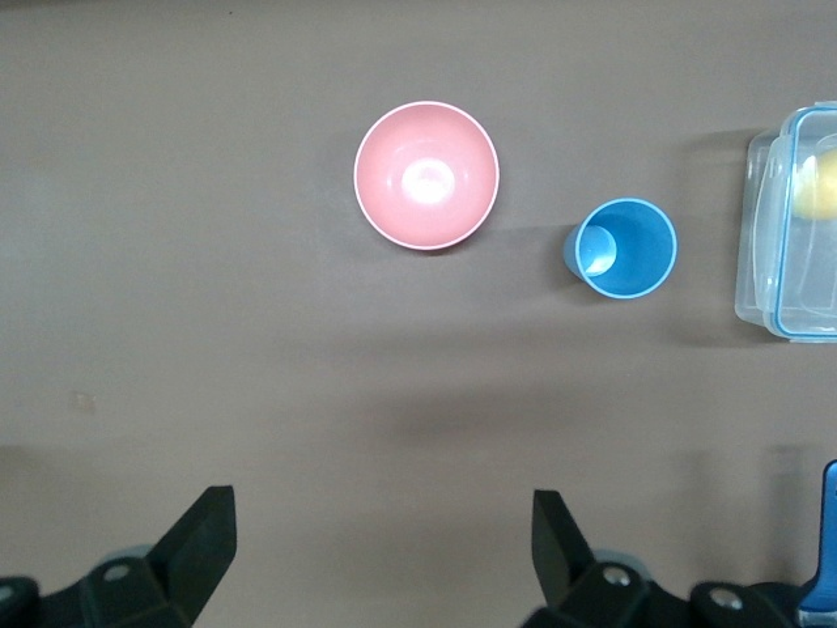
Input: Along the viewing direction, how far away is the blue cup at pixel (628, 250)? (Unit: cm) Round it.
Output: About 50 centimeters.
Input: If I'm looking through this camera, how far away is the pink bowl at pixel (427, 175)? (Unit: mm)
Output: Somewhere near 512 millimeters.
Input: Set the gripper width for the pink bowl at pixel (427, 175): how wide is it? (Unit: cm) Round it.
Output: Best guess: 14 centimeters.
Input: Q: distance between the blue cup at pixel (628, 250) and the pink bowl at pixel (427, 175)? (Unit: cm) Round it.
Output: About 21 centimeters.
